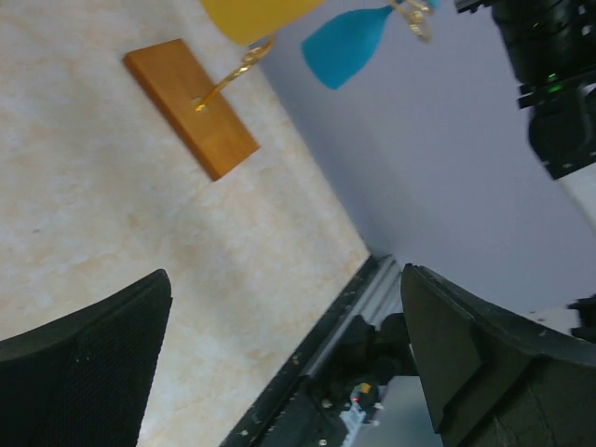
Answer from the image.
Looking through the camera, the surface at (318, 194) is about 0.789m away.
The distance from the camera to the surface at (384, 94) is 0.778m.
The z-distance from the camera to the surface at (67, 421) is 0.077m.
